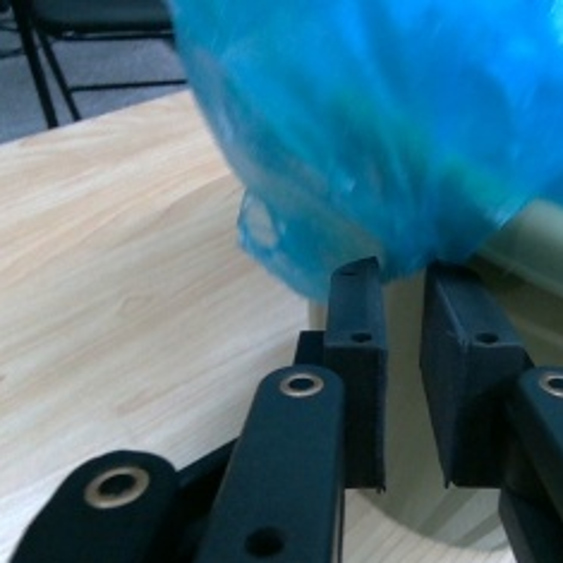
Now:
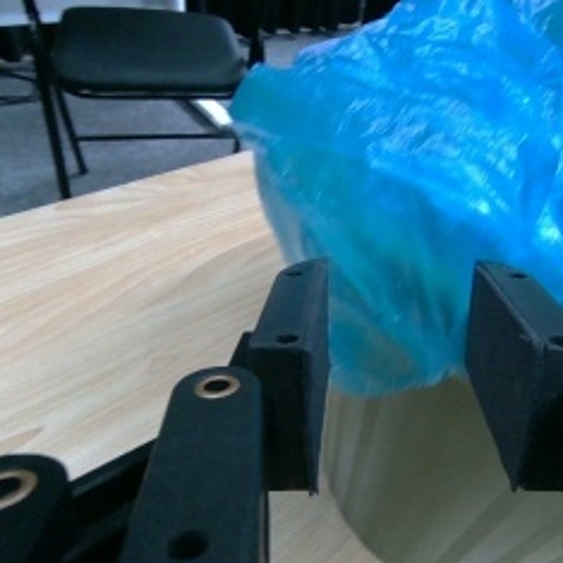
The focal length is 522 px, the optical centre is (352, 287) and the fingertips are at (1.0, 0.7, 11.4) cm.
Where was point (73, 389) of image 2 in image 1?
[38, 334]
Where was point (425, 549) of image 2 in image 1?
[420, 500]
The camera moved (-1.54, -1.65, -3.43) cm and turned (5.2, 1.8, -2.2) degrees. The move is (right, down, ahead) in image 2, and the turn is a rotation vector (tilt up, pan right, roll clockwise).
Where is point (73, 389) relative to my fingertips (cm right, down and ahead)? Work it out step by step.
Same point in image 1: (38, 334)
Lens distortion: small
Corrected for the turn = (38, 334) rotated by (-5.2, -1.8, 2.2) degrees = (9, 371)
Shift in x = 9 - 73 = -64 px
Pixels from centre = 9 - 352 = -343 px
Depth = (focal length × move right - pixels from centre × move ahead) / shift = (522 × (-1.54) - (-343) × (-3.43)) / (-64) = (-803.88 - 1176.49) / (-64) = -1980.37 / (-64) = 30.9 cm
Right of the camera ≈ -16.7 cm
Down from the camera ≈ 6.1 cm
From the fingertips = (right, down, depth) - fingertips = (-16.7, 6.1, 30.9) - (1.0, 0.7, 11.4) = (-17.7, 5.4, 19.5) cm
Between the fingers? no
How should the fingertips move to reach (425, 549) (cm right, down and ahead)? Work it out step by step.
Same point in image 1: (420, 500)
Lens distortion: small
Corrected for the turn = (420, 500) rotated by (-5.2, -1.8, 2.2) degrees = (396, 559)
Shift in x = 396 - 425 = -29 px
Pixels from centre = 396 - 352 = 44 px
Depth = (focal length × move right - pixels from centre × move ahead) / shift = (522 × (-1.54) - 44 × (-3.43)) / (-29) = (-803.88 - (-150.92)) / (-29) = -652.96 / (-29) = 22.5 cm
Right of the camera = (x - centre x) × depth / focal length = (425 - 352) × 22.5 / 522 = 3.1 cm
Down from the camera = (y - centre y) × depth / focal length = (549 - 287) × 22.5 / 522 = 11.3 cm
From the fingertips = (right, down, depth) - fingertips = (3.1, 11.3, 22.5) - (1.0, 0.7, 11.4) = (2.1, 10.6, 11.1) cm
Between the fingers? no
